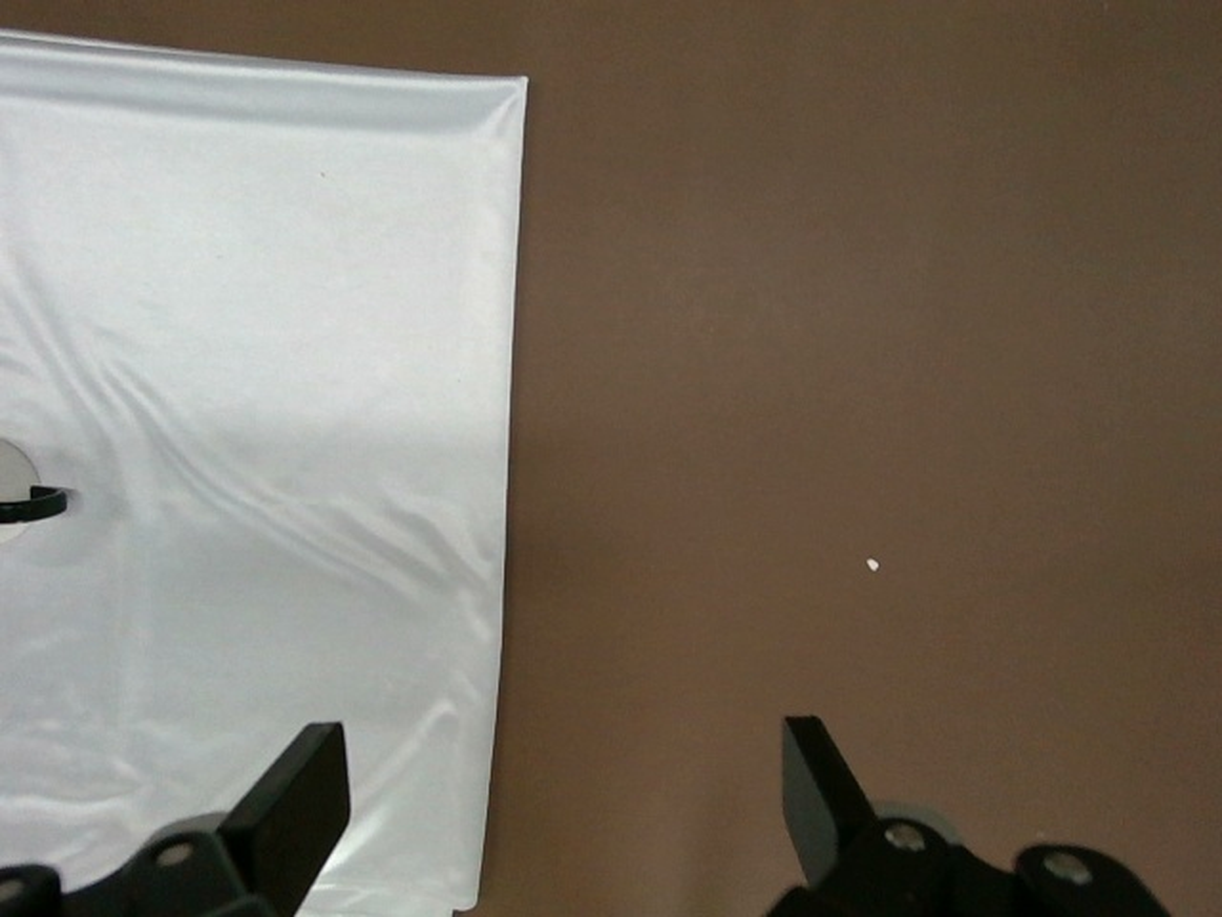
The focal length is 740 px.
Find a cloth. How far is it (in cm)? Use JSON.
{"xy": [260, 253], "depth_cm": 55.5}
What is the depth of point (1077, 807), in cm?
63.6
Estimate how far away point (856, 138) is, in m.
0.554
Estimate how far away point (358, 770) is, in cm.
61.6
